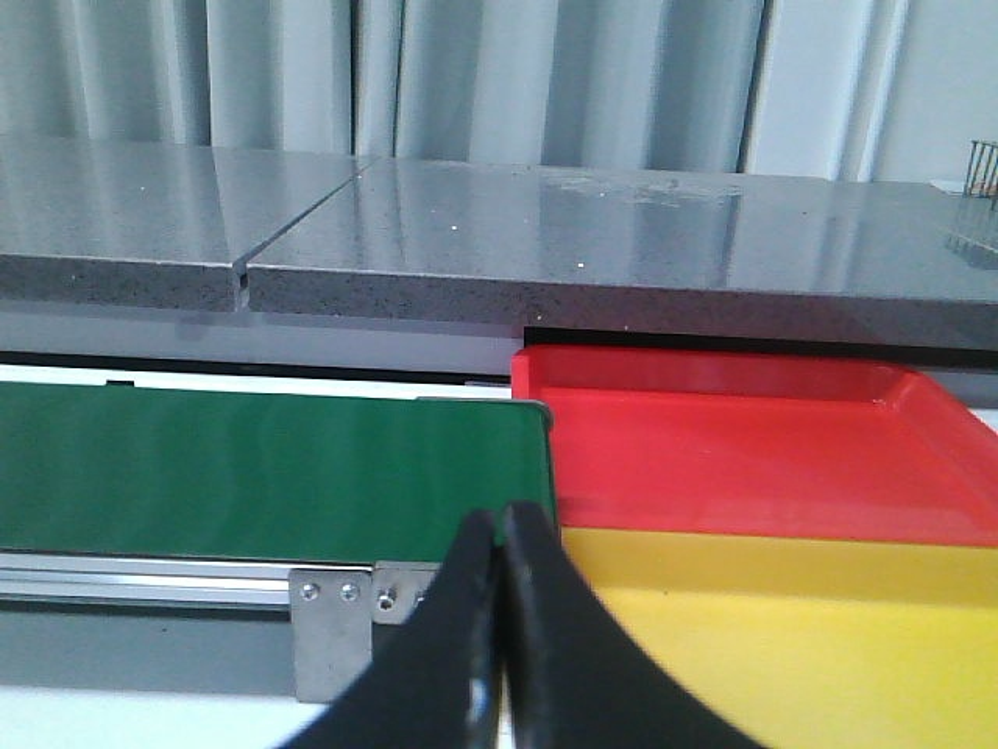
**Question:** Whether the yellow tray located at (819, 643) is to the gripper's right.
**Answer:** yes

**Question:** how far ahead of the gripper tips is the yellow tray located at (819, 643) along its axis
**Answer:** ~7.9 in

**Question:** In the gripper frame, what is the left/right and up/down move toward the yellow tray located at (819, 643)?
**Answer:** right 5.9 in / down 7.3 in

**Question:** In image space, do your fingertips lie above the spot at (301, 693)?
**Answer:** yes

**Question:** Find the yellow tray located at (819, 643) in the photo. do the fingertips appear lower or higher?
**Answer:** higher

